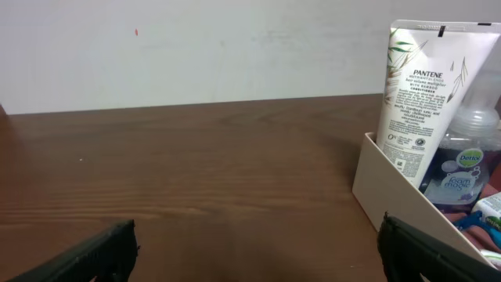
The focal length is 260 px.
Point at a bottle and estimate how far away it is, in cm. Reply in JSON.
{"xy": [462, 160], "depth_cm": 26.1}
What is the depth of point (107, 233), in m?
0.08
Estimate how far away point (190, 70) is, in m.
0.56
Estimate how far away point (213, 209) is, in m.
0.33
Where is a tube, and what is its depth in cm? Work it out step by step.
Position in the image: (419, 94)
Endpoints: (387, 67), (458, 105)
Apparent size = sqrt((458 - 387)^2 + (105 - 67)^2) = 81 px
Physical size: about 6.9 cm
Distance from the camera = focal length * physical size / apparent size = 260 * 6.9 / 81 = 22.1 cm
